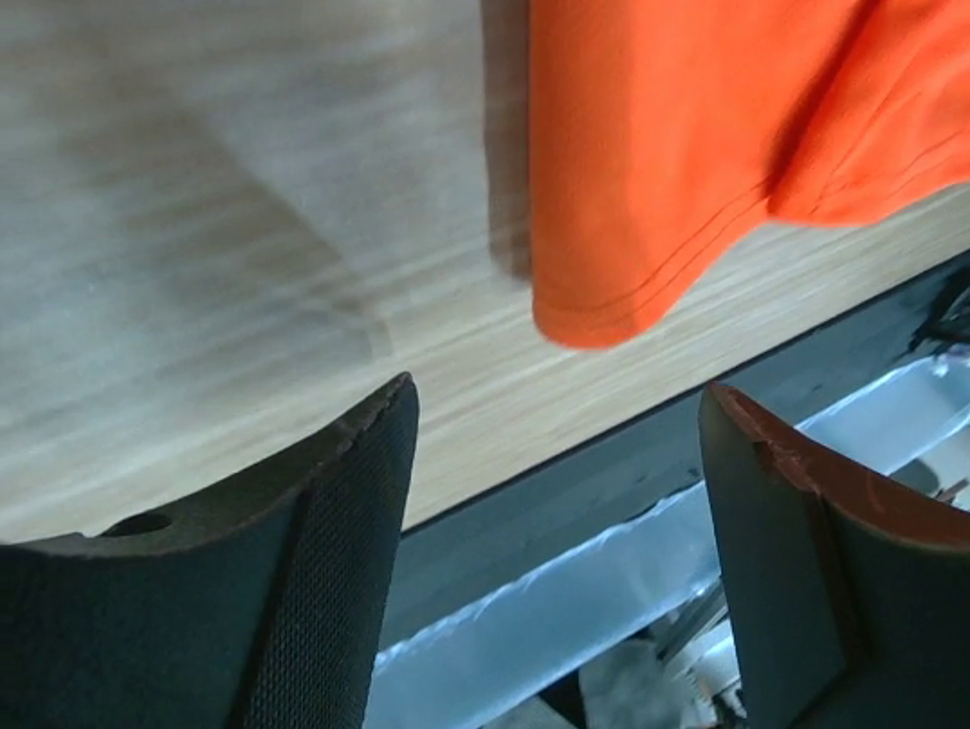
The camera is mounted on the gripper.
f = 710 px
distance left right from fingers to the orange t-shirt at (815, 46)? 51 millimeters right
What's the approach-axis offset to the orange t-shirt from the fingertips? 47 millimeters
